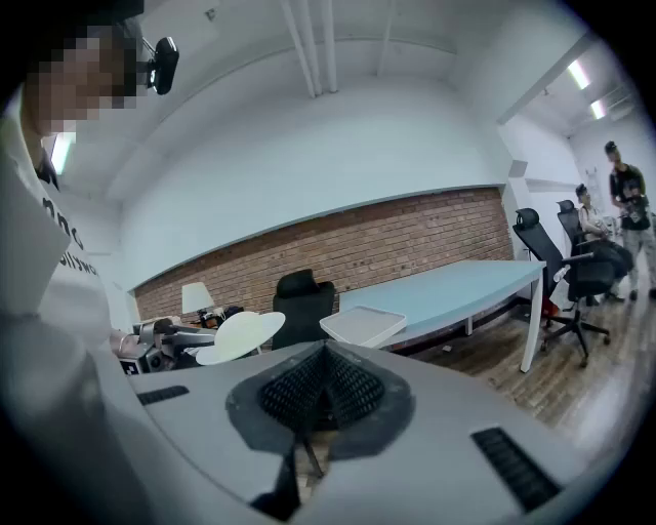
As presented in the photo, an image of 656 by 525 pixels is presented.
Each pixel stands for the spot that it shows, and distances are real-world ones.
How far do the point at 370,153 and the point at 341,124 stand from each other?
0.41 meters

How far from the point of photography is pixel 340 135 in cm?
113.0

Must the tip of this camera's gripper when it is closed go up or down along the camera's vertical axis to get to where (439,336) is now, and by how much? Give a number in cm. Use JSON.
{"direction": "down", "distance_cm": 65.3}

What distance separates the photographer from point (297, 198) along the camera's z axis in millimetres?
1190

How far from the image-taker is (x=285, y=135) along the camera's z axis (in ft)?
3.84

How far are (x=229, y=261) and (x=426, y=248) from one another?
74.01 inches

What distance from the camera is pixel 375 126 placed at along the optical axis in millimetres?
1095

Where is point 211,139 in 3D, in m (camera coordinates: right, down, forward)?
(-1.303, -1.426, 1.231)

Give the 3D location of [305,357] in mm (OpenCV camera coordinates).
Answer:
(-12, 55, 83)

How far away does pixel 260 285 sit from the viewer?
1.38m

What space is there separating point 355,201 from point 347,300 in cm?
75.6

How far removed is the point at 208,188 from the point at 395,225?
185.3cm

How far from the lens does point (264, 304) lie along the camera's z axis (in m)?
1.38

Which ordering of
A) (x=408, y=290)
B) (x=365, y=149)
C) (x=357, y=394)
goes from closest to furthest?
(x=357, y=394) < (x=408, y=290) < (x=365, y=149)

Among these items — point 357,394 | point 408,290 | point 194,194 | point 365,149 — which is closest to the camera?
point 357,394

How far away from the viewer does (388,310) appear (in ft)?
2.17

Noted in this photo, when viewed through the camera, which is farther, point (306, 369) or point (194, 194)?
point (194, 194)

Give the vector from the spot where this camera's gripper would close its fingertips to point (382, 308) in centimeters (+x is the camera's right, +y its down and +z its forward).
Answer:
(28.2, 15.6, 60.3)

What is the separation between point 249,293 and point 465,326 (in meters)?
2.15

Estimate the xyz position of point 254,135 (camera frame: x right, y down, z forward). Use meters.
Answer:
(-0.709, -1.285, 1.193)

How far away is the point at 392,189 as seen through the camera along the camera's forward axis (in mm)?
1116

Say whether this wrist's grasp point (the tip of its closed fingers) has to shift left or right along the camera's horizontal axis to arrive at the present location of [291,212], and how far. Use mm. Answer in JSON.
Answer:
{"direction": "left", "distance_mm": 272}

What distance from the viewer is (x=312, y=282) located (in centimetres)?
100.2

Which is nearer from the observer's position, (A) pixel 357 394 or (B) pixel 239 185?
(A) pixel 357 394

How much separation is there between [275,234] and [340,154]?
0.91m

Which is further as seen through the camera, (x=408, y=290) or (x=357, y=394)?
(x=408, y=290)

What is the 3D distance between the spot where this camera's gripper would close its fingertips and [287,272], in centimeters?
128.9
